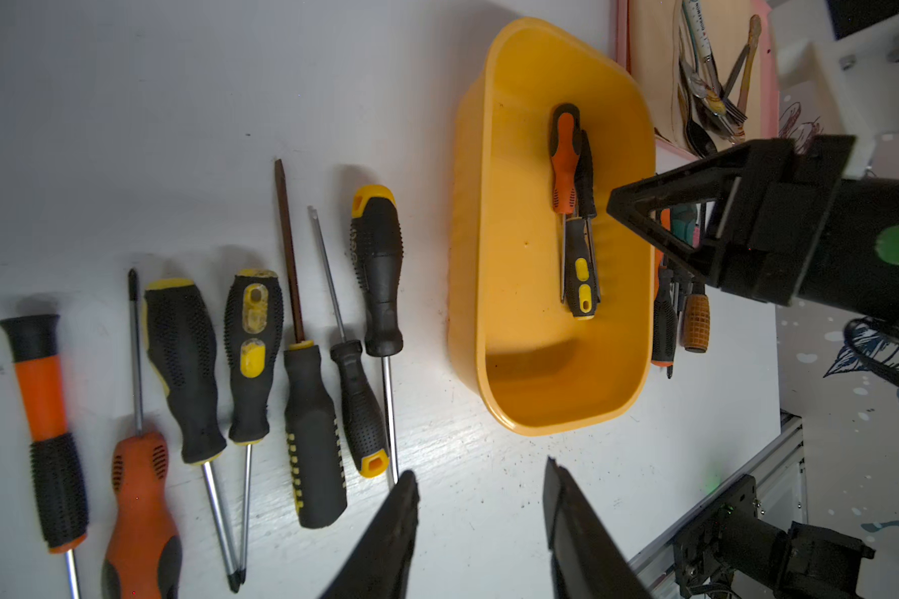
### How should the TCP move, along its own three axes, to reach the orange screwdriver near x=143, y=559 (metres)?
left: 0.148 metres, then down: 0.077 metres, then forward: 0.020 metres

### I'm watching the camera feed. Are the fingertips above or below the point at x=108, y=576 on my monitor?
above

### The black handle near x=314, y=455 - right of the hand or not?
no

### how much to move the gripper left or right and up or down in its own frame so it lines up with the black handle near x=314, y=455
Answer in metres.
left: 0.088 metres, then down: 0.065 metres

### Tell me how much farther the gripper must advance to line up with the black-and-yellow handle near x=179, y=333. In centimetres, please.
approx. 6.5 centimetres

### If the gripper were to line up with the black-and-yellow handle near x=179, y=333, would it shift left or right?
left

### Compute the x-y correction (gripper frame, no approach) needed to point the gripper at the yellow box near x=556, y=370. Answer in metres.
right: 0.066 metres, then down: 0.104 metres

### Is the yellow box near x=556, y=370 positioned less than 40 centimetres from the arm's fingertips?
yes

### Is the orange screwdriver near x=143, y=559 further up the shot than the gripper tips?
no

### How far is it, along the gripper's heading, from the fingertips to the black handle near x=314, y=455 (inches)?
approx. 2.4 inches

